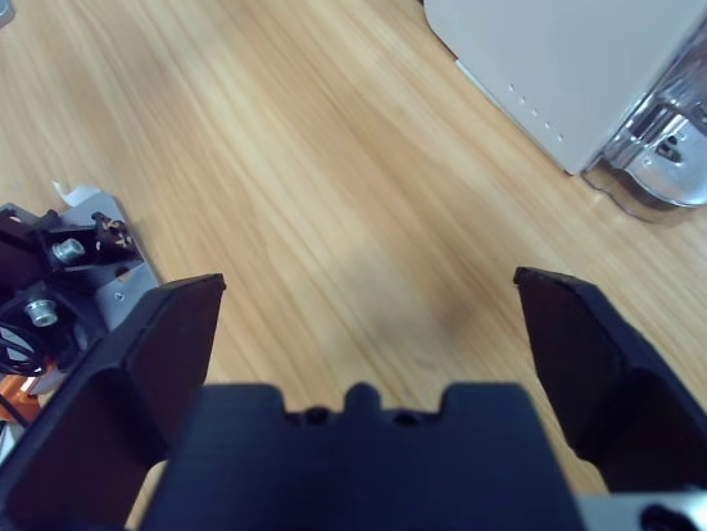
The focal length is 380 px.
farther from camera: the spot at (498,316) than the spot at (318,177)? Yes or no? no
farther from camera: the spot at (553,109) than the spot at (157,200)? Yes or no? no
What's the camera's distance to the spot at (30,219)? 10.4 inches
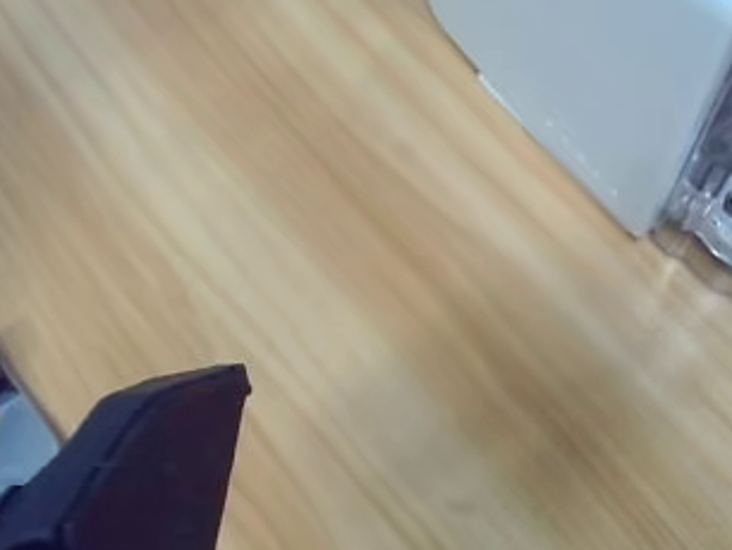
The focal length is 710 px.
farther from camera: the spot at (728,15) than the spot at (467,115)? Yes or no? no
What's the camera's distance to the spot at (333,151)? 15.2 inches
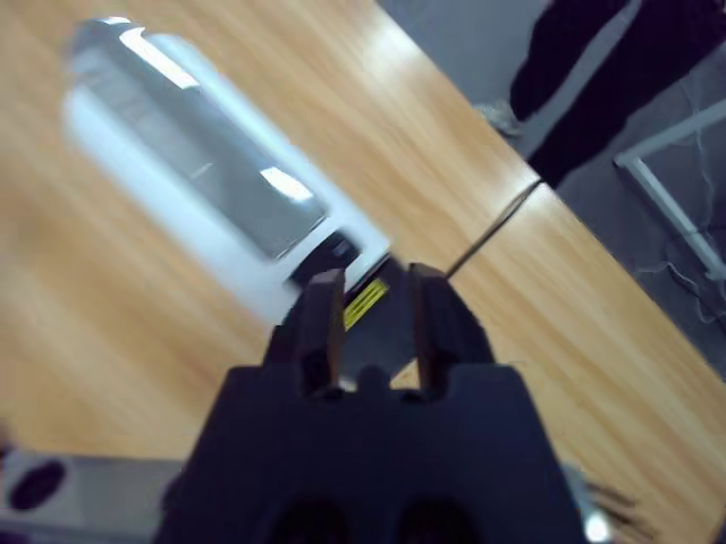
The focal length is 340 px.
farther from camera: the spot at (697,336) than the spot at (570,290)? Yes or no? yes
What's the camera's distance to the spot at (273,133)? 8.4 inches
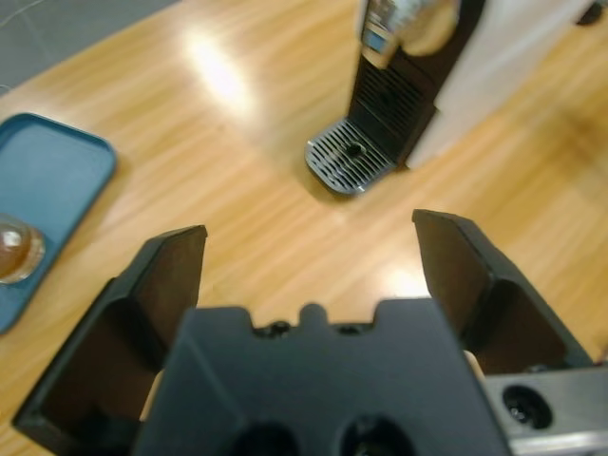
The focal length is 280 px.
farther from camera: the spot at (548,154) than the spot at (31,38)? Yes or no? no
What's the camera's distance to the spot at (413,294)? 11.4 inches
